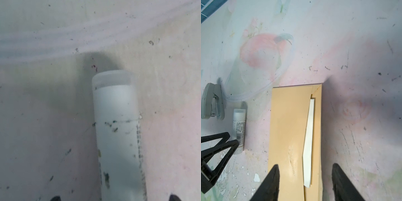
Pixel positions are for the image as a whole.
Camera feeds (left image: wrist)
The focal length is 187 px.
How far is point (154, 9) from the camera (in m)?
0.13
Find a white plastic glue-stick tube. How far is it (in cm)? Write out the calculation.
Pixel: (120, 159)
Edges: (98, 161), (142, 156)
Size in the image = √((142 − 98)² + (161 − 156)²) = 44 px
Physical size ≈ 2.3 cm
Depth = focal length × physical size / size in the image = 187 × 2.3 / 44 = 9.8 cm
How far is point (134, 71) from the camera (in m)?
0.13
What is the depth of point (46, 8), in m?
0.12
